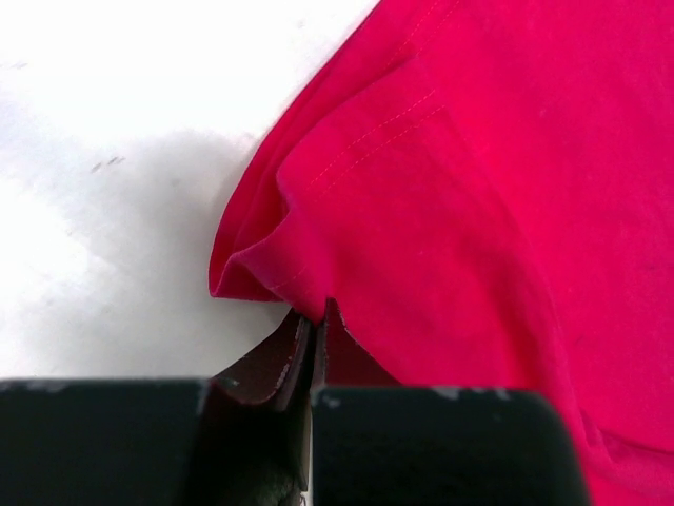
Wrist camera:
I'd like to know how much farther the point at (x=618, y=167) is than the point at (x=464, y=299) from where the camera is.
2.9 cm
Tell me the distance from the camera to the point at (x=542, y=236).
19.0 cm
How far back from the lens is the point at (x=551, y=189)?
19.0 cm
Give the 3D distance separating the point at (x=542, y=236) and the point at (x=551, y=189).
2.2 cm
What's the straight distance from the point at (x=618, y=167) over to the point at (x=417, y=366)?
14.2 cm
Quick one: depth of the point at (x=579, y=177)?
19.5 cm
